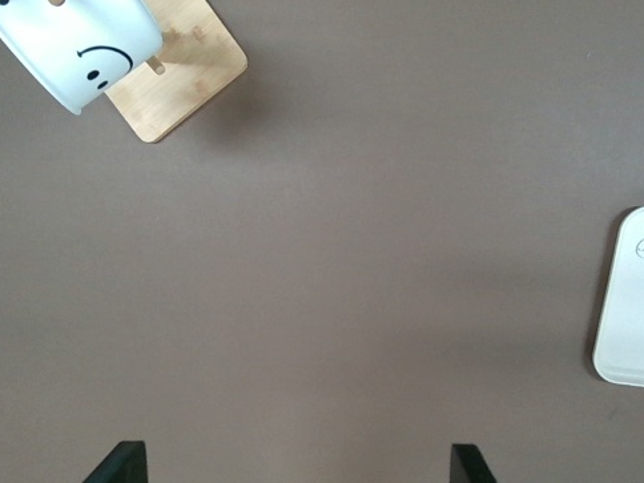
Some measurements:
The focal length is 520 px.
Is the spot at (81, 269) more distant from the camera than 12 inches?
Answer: yep
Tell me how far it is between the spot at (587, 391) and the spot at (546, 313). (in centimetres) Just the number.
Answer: 11.7
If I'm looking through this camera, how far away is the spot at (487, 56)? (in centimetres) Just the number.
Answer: 61.0
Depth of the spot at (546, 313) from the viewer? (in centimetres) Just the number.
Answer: 62.9
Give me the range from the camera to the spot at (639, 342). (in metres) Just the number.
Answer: 0.618
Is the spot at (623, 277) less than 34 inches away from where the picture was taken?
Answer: yep
